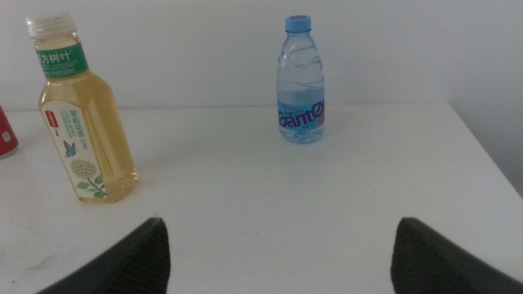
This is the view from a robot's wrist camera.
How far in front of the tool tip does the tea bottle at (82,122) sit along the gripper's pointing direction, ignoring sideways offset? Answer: 10 in from the fingertips.
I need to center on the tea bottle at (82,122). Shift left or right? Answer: The tea bottle at (82,122)? left.
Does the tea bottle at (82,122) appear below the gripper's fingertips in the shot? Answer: No.
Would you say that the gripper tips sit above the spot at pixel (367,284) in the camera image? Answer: Yes.
